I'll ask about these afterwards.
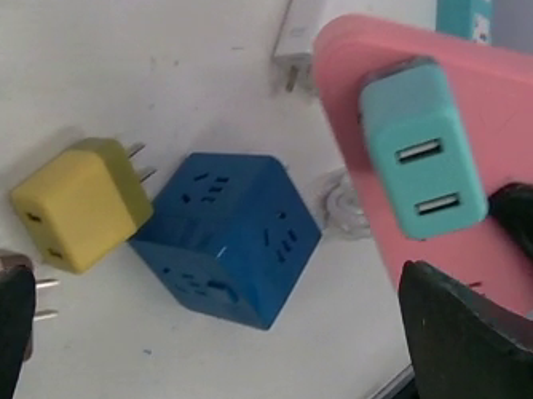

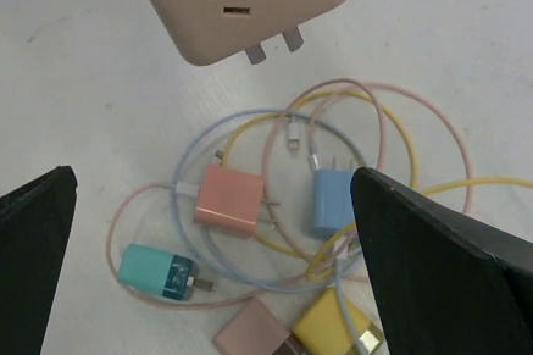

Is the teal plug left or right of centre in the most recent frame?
left
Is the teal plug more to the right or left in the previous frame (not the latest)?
right
